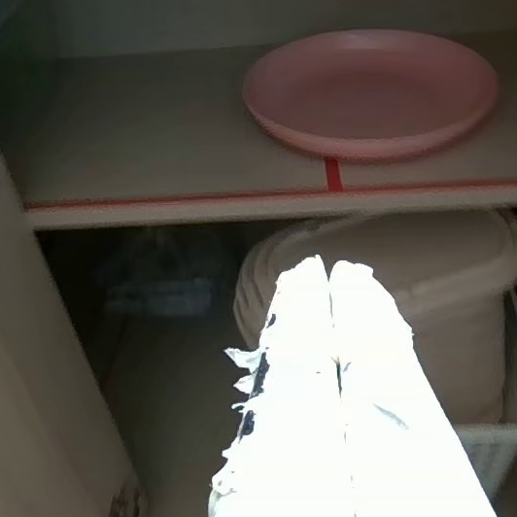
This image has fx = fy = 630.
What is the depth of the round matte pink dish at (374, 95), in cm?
48.1
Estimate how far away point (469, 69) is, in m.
0.502
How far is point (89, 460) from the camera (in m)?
0.542
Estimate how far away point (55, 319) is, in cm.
48.4
